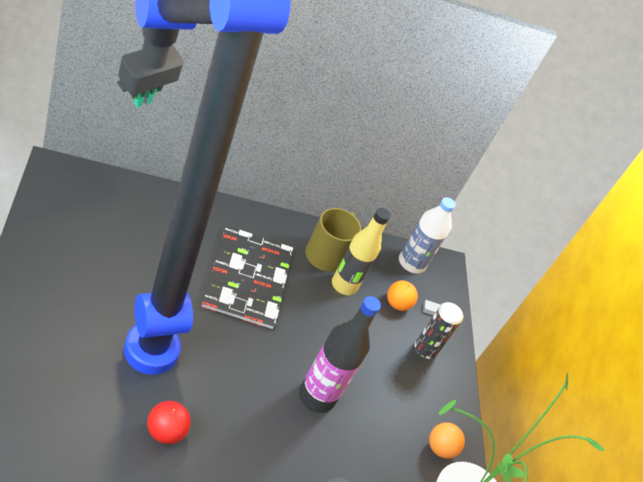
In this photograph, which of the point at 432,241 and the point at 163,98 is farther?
the point at 163,98

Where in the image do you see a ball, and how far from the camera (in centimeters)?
[447,440], 172.9 centimeters

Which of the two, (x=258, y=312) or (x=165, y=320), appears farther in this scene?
(x=258, y=312)

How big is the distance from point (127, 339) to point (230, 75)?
639mm

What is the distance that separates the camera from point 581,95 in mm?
4201

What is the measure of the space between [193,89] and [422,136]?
54.9 cm

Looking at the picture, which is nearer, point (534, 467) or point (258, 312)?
point (258, 312)

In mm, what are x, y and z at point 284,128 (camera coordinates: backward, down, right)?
(-2193, -266, -87)

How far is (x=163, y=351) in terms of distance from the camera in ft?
5.51

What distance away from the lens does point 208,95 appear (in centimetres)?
128.2

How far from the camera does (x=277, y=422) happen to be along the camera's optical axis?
67.25 inches

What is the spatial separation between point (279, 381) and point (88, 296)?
39.8cm

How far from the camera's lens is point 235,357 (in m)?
1.77

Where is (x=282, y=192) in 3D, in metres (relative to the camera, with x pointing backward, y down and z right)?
(-2.349, -0.124, -0.099)

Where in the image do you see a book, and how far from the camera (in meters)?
(248,278), 1.895 meters

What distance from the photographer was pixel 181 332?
1.63 meters

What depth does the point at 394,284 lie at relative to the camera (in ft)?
6.45

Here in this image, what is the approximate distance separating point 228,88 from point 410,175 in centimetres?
108.8

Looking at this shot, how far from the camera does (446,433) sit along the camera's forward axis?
1.74m
